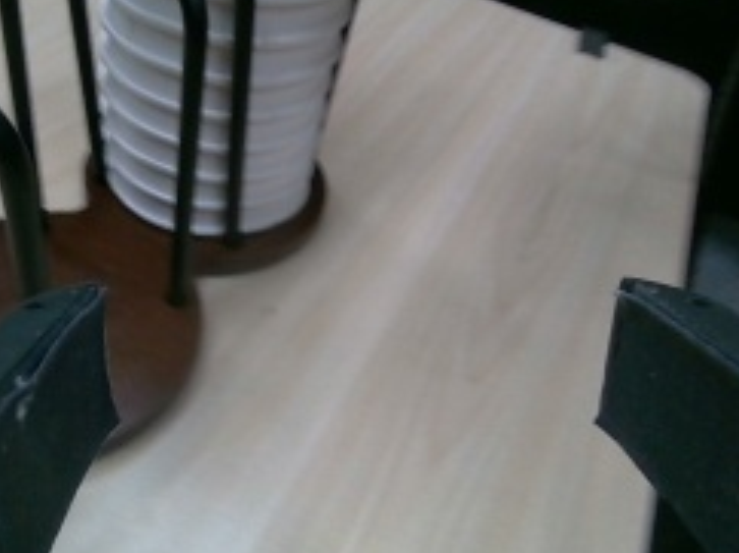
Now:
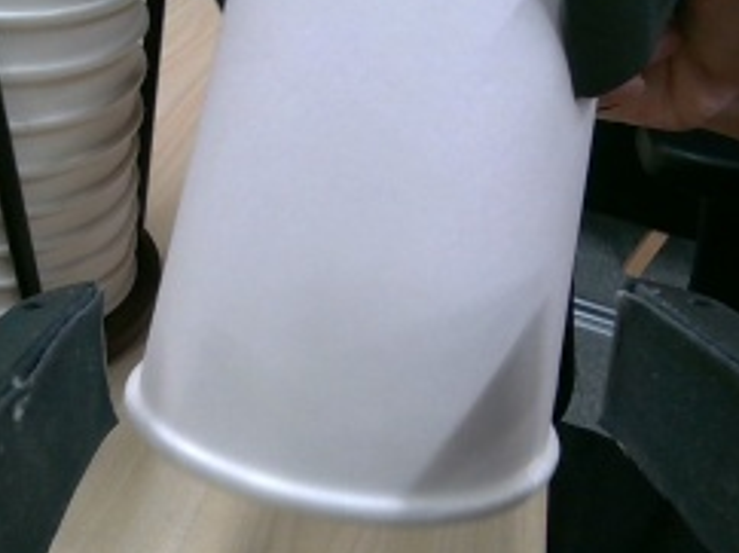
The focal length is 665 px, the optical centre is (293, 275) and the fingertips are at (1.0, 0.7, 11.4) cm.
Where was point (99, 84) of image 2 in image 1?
[318, 13]
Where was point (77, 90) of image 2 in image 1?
[304, 16]
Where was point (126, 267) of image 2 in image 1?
[306, 179]
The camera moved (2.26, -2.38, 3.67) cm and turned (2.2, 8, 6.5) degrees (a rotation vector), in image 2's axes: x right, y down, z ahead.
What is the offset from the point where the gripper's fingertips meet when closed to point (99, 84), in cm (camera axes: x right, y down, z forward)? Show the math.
In image 1: (318, 13)
Lens distortion: small
Without the rotation = (318, 13) rotated by (-2.2, -8, -6.5) degrees = (197, 44)
Parallax in x = 197 - 99 = 98 px
Pixels from centre = 197 - 293 = -96 px
Depth = (focal length * move right - pixels from centre * move ahead) / parallax = (665 * 2.26 - (-96) * 3.67) / 98 = (1502.9 - (-352.32)) / 98 = 1855.22 / 98 = 18.9 cm
Right of the camera = (x - centre x) * depth / focal length = (99 - 293) * 18.9 / 665 = -5.5 cm
Down from the camera = (y - centre y) * depth / focal length = (84 - 275) * 18.9 / 665 = -5.4 cm
Offset = (right, down, depth) - fingertips = (-5.5, -5.4, 18.9) - (1.0, 0.7, 11.4) = (-6.5, -6.1, 7.5) cm
Would the fingertips close on that exact spot? no
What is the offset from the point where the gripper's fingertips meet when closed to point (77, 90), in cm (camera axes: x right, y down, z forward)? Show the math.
In image 1: (304, 16)
Lens distortion: small
Without the rotation = (304, 16) rotated by (-2.2, -8, -6.5) degrees = (183, 48)
Parallax in x = 183 - 77 = 106 px
Pixels from centre = 183 - 293 = -110 px
Depth = (focal length * move right - pixels from centre * move ahead) / parallax = (665 * 2.26 - (-110) * 3.67) / 106 = (1502.9 - (-403.7)) / 106 = 1906.6 / 106 = 18.0 cm
Right of the camera = (x - centre x) * depth / focal length = (77 - 293) * 18.0 / 665 = -5.8 cm
Down from the camera = (y - centre y) * depth / focal length = (90 - 275) * 18.0 / 665 = -5.0 cm
Offset = (right, down, depth) - fingertips = (-5.8, -5.0, 18.0) - (1.0, 0.7, 11.4) = (-6.8, -5.7, 6.6) cm
Would the fingertips close on that exact spot? no
